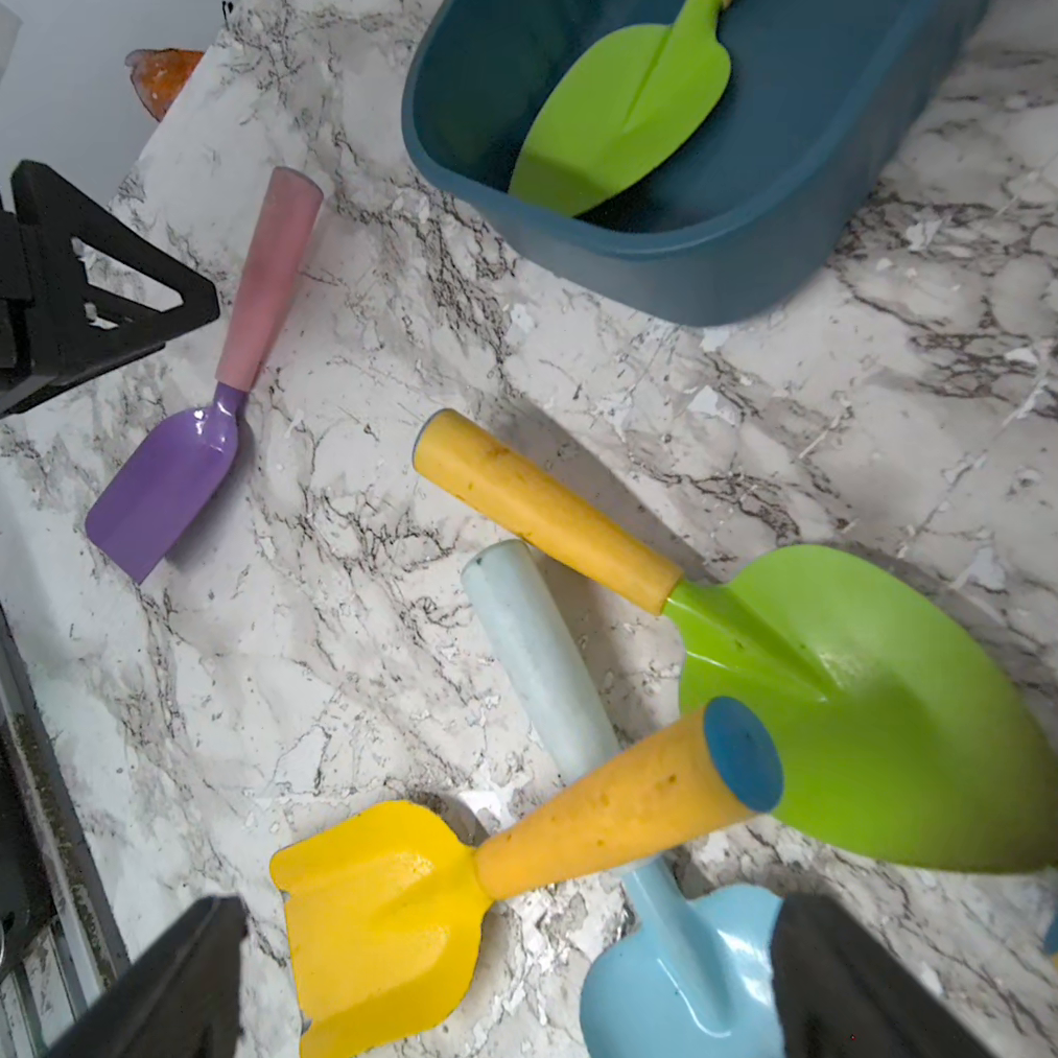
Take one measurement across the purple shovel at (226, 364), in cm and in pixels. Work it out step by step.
True size ≈ 19.7 cm
Edges: (118, 565), (321, 191)
Apparent size = √((321 - 118)² + (565 - 191)²) = 426 px
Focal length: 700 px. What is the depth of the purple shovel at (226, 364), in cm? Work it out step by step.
Distance = focal length · true size / apparent size = 700 · 19.7 / 426 = 32.4 cm
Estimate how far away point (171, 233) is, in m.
0.43
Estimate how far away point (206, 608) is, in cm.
33.9
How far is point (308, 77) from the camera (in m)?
0.40
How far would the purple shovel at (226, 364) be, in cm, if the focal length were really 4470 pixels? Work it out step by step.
Distance = focal length · true size / apparent size = 4470 · 19.7 / 426 = 206.7 cm
